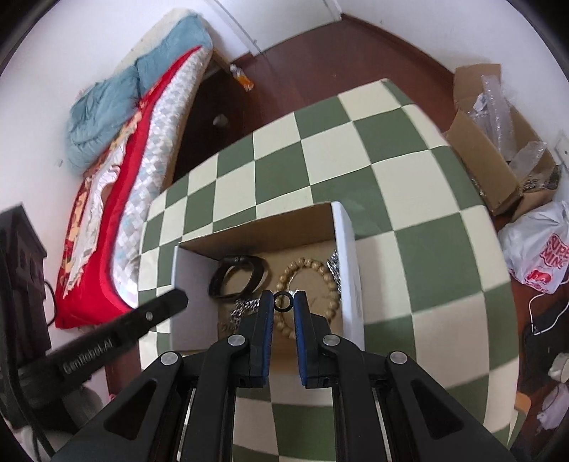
Operator: What depth would a depth sensor at the camera report for the open box at (x=343, y=249)?
Options: 0.139 m | 0.066 m
Robot: 0.139 m
Operator: What depth would a depth sensor at the camera report for the surface at (x=310, y=428)?
Options: 0.115 m | 0.166 m
Robot: 0.166 m
Operator: What depth would a depth sensor at the camera report for the surface at (x=359, y=221)?
Options: 0.212 m | 0.127 m
Robot: 0.212 m
Operator: What depth would a depth sensor at the camera report for the surface at (x=442, y=343)?
Options: 0.140 m | 0.290 m | 0.600 m
Robot: 0.140 m
Operator: What depth would a depth sensor at the camera report for the surface at (x=359, y=182)?
Options: 0.066 m | 0.100 m | 0.224 m | 0.149 m
Robot: 0.224 m
Operator: What depth would a depth sensor at the camera report for the surface at (x=215, y=224)?
Options: 0.312 m | 0.643 m | 1.325 m | 0.151 m
Robot: 0.312 m
